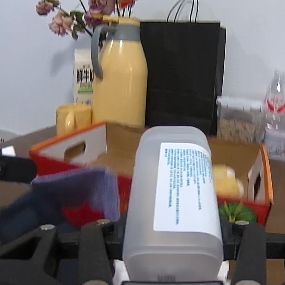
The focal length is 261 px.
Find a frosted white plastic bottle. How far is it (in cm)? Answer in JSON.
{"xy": [172, 205], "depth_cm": 9.6}
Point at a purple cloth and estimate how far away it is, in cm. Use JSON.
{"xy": [89, 191], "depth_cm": 26.9}
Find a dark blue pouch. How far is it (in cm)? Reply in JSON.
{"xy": [22, 219], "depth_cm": 22.4}
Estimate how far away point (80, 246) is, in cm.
7.6
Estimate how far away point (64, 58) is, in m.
0.94
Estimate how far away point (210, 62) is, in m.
0.65
